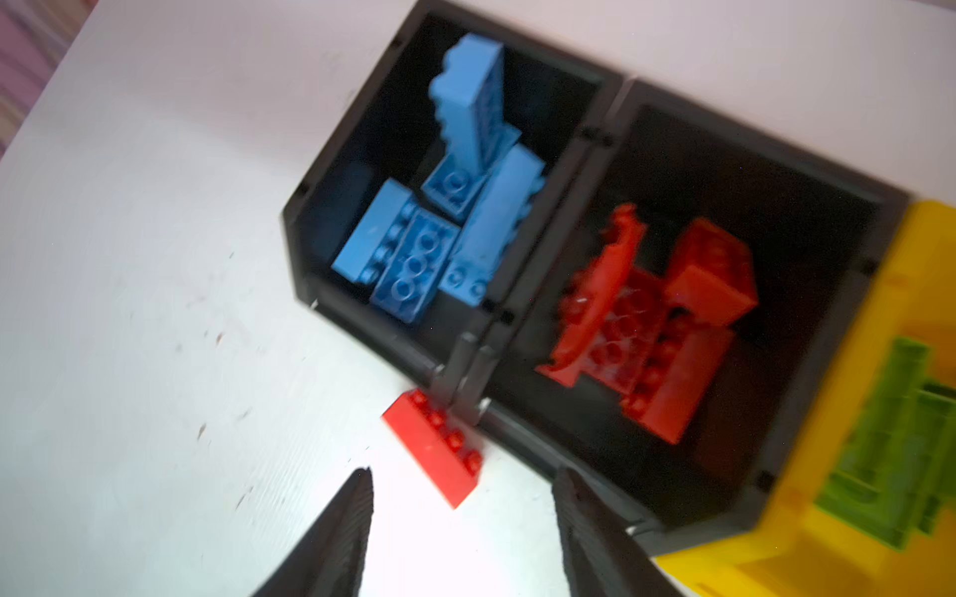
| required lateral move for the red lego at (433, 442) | left |
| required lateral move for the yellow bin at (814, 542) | right |
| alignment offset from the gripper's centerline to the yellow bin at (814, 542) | right 19.2 centimeters; down 10.7 centimeters |
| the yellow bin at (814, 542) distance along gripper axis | 4.9 centimeters |
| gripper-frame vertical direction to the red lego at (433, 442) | down |
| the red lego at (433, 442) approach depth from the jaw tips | 8.0 centimeters |
